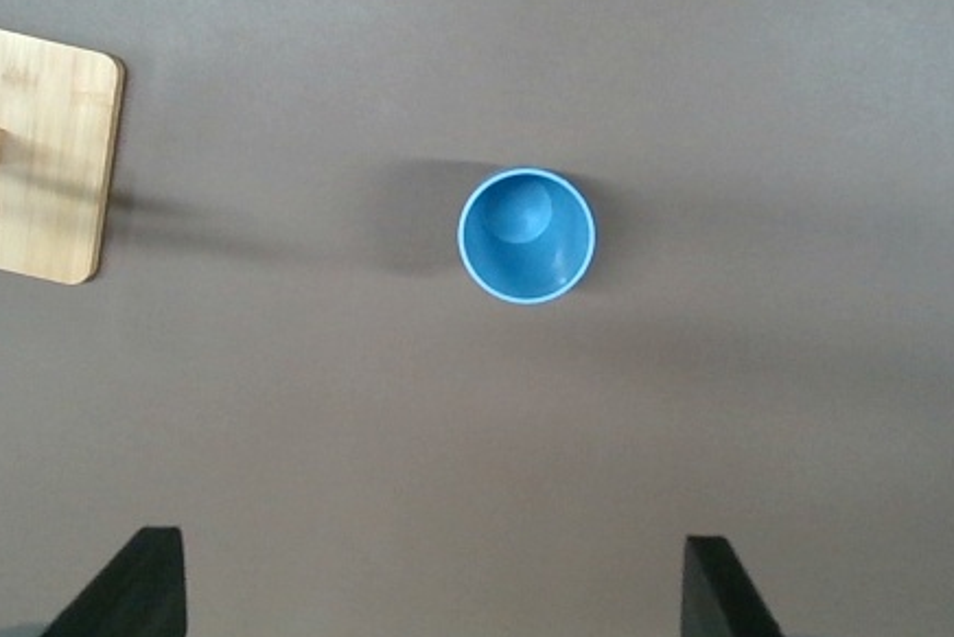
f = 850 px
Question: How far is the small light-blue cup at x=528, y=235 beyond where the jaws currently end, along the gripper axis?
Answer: Approx. 435mm.

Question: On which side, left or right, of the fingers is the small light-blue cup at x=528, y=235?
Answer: Should be right.

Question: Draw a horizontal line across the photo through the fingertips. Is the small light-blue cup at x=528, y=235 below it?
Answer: No.

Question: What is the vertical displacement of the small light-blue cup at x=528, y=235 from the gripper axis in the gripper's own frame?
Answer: Around 42mm up, I think.

